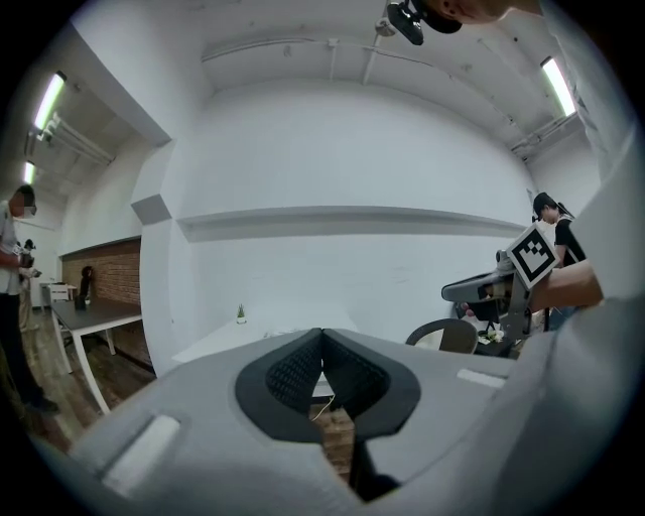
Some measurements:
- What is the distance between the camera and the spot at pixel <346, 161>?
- approximately 39.4 inches
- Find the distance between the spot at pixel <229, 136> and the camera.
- approximately 38.3 inches
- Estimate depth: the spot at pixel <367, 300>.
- approximately 42.4 inches
